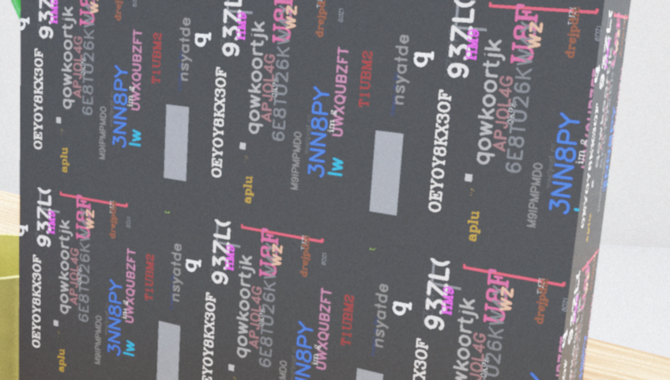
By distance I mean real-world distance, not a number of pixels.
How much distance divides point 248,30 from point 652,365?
40.1 centimetres

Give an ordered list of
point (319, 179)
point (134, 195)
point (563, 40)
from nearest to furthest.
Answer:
point (563, 40) → point (319, 179) → point (134, 195)

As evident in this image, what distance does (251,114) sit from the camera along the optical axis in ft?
1.025

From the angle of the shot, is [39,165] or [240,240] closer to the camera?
[240,240]

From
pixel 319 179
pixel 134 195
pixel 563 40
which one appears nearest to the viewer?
pixel 563 40

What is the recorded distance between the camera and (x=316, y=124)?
303 mm

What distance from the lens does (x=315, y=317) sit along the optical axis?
0.313 meters

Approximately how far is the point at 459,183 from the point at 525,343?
54mm

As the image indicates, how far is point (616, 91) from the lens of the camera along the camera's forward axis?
30.9cm

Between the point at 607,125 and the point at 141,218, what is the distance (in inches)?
6.60

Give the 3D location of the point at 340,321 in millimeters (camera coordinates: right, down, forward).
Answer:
(2, 44, 310)

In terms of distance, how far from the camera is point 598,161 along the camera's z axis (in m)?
0.293

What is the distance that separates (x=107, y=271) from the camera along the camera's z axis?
0.348 m

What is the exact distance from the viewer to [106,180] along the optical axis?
1.124ft

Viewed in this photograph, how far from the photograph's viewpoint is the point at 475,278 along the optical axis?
0.287 meters

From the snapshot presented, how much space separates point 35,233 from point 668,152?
3525 mm

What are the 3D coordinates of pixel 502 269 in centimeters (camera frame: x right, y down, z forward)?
(5.2, 2.5, 28.3)

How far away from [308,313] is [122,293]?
3.10 inches

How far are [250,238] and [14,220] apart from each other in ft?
1.936

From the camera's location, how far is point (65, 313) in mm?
360

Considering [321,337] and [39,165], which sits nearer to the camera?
[321,337]

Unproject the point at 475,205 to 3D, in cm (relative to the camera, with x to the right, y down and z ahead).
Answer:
(4.3, 0.5, 28.4)
